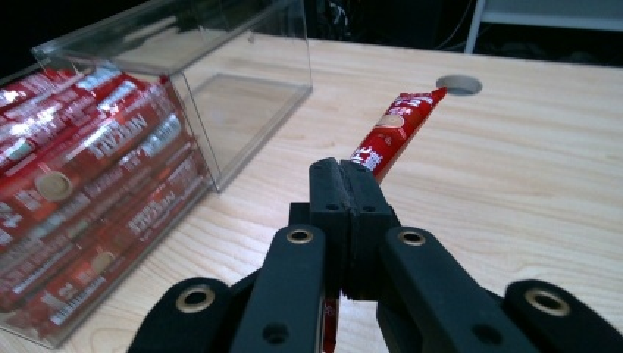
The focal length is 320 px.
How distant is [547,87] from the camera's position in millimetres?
346

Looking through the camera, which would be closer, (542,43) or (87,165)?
(87,165)

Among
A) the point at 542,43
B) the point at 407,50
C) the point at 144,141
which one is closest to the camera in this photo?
the point at 144,141

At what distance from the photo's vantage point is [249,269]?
0.218 meters

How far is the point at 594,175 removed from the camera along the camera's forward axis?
0.819 feet

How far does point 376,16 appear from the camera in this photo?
68.57 inches

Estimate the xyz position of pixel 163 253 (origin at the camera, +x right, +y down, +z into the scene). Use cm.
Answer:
(-10.8, 5.7, 23.4)

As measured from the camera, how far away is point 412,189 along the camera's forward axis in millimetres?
258

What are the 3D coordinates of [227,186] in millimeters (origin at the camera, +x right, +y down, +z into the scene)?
(-74, 9, 281)

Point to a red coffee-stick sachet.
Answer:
(393, 131)

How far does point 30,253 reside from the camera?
0.536ft

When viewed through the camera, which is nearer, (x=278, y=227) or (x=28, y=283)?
(x=28, y=283)

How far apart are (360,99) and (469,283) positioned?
0.326 metres

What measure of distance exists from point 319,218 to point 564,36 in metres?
2.220

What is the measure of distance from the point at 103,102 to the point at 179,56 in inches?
7.79

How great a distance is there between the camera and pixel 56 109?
19.3cm

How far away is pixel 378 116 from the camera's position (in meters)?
0.336

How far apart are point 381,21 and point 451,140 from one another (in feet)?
5.435
